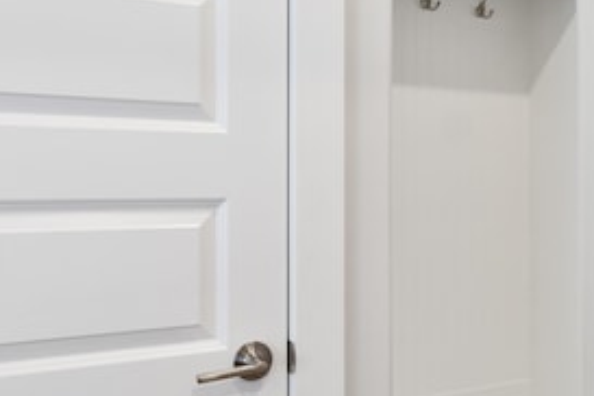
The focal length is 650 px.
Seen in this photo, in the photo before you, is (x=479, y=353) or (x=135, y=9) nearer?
(x=135, y=9)

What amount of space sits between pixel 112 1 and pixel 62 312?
50 cm

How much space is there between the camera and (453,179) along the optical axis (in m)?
2.12

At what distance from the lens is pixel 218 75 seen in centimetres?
119

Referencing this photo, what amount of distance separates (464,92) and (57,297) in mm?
1461

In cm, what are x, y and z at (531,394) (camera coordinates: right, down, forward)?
(83, 70, 219)

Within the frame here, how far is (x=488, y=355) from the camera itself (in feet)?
7.10

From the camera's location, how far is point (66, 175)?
1.13m

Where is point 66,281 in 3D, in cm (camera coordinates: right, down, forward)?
(-35, 13, 113)

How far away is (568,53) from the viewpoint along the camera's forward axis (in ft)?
6.46

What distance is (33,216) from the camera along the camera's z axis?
1126 mm

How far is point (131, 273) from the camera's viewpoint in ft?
3.81

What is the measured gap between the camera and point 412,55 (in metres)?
2.07

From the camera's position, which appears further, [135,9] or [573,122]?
[573,122]

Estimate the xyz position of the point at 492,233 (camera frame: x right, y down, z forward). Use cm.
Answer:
(68, 13, 217)

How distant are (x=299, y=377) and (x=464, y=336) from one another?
3.59 feet

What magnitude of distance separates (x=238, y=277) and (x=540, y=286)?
53.2 inches

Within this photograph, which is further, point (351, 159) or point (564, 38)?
point (564, 38)

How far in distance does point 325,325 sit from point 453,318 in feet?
3.39

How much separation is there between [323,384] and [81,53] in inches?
27.4

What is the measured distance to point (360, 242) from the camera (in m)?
1.28
